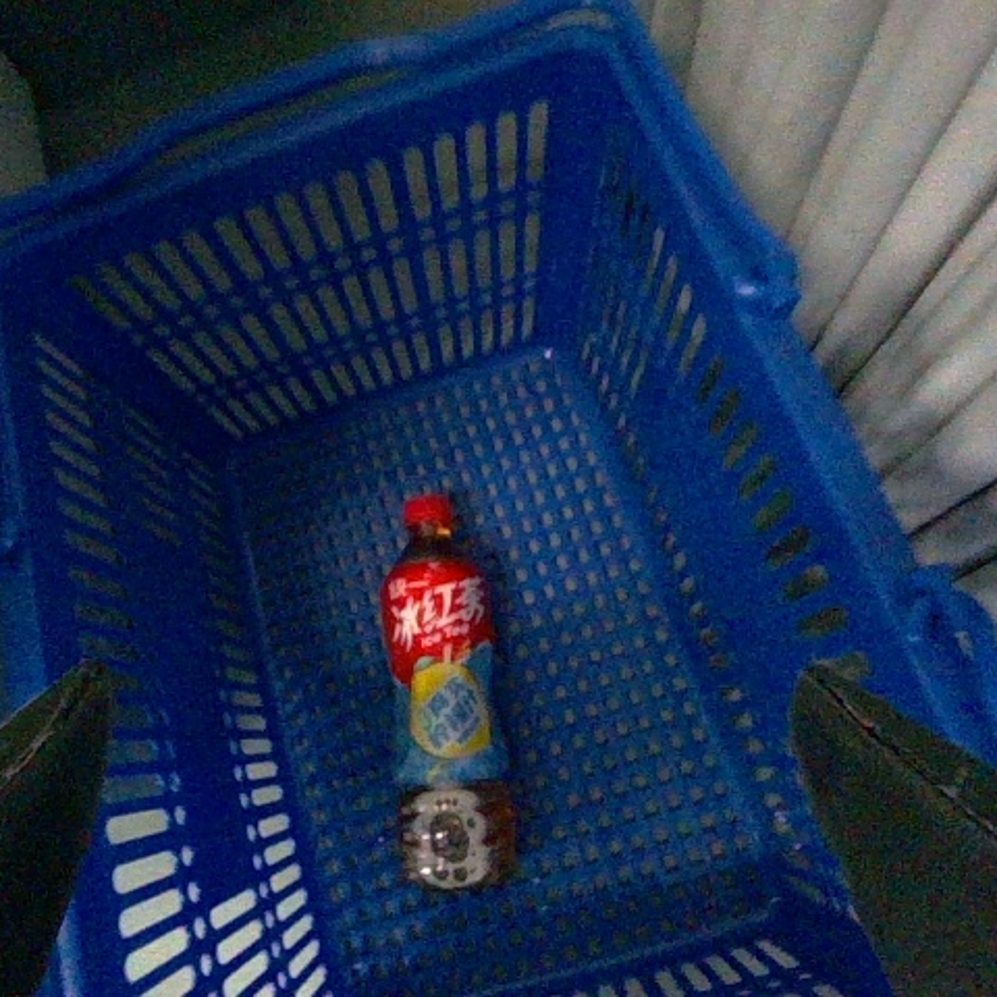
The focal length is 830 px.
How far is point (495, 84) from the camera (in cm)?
36.9
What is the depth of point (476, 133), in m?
0.414
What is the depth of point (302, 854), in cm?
48.9
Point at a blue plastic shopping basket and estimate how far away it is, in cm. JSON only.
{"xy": [688, 273], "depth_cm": 33.5}
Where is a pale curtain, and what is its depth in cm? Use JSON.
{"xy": [917, 231], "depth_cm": 35.2}
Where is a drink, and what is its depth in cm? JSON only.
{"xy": [439, 696], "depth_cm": 46.1}
